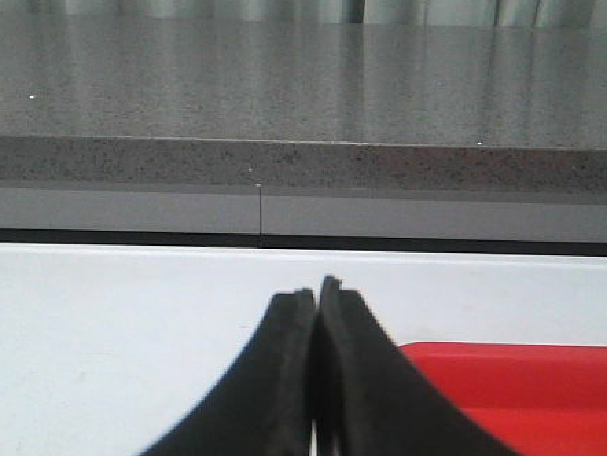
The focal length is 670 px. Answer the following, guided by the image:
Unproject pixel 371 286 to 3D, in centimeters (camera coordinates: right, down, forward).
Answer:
(5.3, 4.5, 52.4)

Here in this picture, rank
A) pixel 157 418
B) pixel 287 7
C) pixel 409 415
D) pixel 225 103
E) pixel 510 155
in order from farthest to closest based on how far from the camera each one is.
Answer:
pixel 287 7
pixel 225 103
pixel 510 155
pixel 157 418
pixel 409 415

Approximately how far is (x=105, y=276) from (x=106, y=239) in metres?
0.07

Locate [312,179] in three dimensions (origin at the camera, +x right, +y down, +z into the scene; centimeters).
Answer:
(0.7, -4.0, 54.6)

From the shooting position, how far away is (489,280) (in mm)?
534

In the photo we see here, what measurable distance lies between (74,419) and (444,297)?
26.9 cm

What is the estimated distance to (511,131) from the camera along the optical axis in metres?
0.57

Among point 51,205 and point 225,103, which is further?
point 225,103

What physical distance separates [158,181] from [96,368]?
0.573 feet

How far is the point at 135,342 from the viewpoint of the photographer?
455 mm

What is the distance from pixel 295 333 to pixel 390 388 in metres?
0.02

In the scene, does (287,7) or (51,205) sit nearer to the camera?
(51,205)

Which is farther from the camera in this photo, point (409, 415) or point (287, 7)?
point (287, 7)

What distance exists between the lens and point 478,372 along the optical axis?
1.295 feet

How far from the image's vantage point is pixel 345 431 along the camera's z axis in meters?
0.08

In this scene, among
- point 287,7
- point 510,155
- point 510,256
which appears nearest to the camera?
point 510,155

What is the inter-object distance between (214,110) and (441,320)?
0.923 ft

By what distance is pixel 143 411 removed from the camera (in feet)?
1.30

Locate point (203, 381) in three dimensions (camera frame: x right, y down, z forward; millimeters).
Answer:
(-61, 93, 422)

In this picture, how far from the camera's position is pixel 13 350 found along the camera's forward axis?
1.461 feet

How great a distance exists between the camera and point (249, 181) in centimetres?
55.0

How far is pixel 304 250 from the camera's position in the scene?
1.884ft

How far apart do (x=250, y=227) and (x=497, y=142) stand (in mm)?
217
